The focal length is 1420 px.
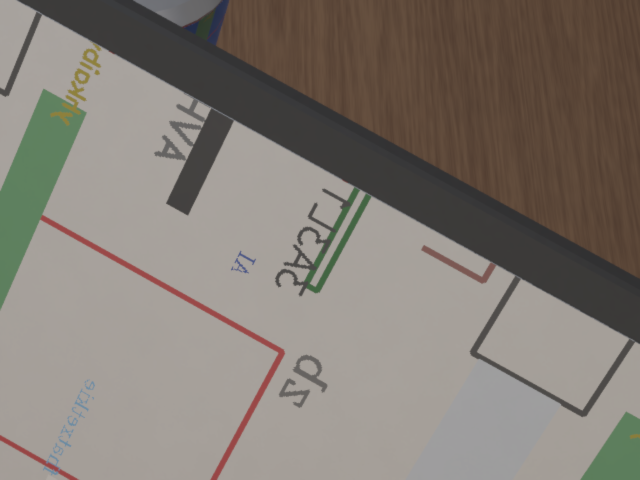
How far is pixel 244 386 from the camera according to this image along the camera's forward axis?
289mm

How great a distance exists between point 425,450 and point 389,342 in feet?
0.079

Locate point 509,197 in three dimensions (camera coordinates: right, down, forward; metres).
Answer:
(0.069, -0.015, 0.515)

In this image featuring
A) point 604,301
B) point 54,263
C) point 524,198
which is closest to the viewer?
point 604,301

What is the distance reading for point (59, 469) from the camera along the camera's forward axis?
12.00 inches

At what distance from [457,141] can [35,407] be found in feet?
0.848

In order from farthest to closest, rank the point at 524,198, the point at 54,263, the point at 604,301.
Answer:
the point at 524,198
the point at 54,263
the point at 604,301

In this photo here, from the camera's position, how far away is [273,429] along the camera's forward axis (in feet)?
0.952

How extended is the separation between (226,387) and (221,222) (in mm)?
35

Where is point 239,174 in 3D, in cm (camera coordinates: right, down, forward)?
(-1.6, -1.3, 27.4)

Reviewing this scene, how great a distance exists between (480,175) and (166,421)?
248mm

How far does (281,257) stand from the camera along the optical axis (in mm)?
278

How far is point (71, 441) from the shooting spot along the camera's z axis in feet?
0.990

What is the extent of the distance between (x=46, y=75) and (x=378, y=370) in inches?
3.43

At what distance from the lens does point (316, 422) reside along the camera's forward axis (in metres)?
0.288

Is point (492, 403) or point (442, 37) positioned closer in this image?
point (492, 403)

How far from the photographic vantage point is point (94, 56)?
10.75 inches

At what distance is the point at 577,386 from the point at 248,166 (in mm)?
76

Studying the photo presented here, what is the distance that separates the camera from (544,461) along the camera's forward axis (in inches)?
10.99

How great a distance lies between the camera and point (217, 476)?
29.7 cm

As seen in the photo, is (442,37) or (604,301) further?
(442,37)

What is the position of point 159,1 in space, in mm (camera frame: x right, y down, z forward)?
(-43, -63, 377)
